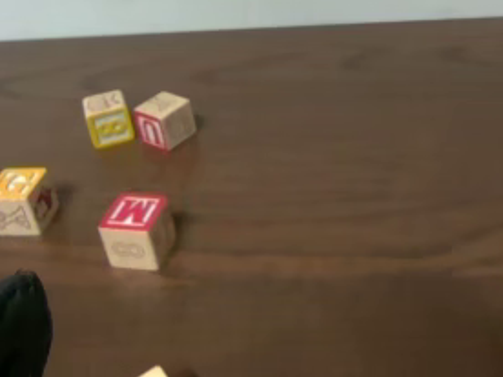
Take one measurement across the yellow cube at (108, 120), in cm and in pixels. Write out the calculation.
Physical span ≈ 4.0 cm
Opposite edges: (102, 93), (114, 144)
Span in the image = √((114 − 102)² + (144 − 93)²) = 52 px
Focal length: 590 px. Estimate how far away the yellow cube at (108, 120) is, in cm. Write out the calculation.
Distance = focal length × physical span ÷ span in the image = 590 × 4.0 ÷ 52 = 45.4 cm
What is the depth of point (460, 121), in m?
0.45
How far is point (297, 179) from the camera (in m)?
0.40
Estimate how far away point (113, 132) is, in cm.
43.7
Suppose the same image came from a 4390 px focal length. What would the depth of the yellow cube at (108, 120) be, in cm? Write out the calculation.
Distance = focal length × physical span ÷ span in the image = 4390 × 4.0 ÷ 52 = 337.7 cm
